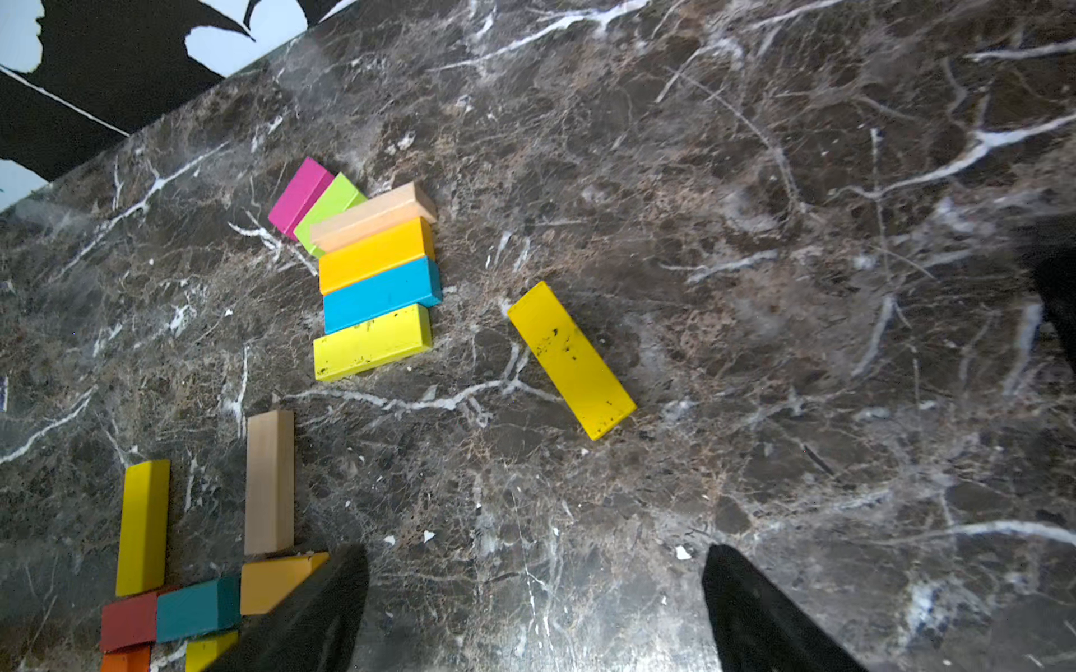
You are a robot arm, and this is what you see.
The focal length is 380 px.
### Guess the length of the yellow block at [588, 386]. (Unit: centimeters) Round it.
9 cm

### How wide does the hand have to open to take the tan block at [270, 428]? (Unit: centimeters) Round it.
3 cm

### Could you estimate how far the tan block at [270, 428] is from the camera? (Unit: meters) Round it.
0.27 m

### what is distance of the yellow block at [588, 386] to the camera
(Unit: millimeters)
213 mm

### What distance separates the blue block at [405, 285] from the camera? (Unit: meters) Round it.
0.26 m

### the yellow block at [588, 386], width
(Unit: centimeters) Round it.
3 cm

